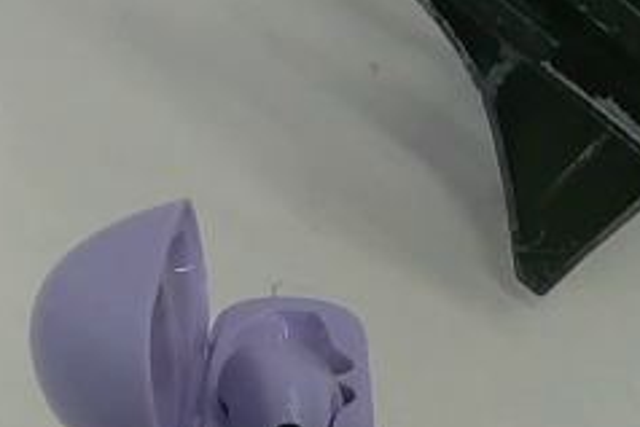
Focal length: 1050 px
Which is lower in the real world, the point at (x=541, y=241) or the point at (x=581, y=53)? the point at (x=541, y=241)
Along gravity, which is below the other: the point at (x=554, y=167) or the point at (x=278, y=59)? the point at (x=278, y=59)
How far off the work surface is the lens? approximately 323 millimetres
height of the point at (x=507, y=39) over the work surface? approximately 106 millimetres
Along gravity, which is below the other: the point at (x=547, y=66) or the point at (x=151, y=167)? the point at (x=151, y=167)
